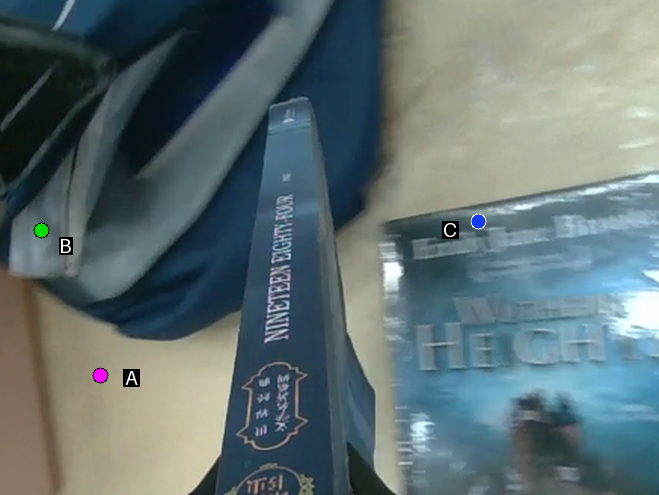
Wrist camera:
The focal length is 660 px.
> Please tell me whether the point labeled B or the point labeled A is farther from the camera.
The point labeled A.
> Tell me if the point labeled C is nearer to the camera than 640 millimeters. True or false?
True.
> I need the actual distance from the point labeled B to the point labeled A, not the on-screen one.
About 176 millimeters.
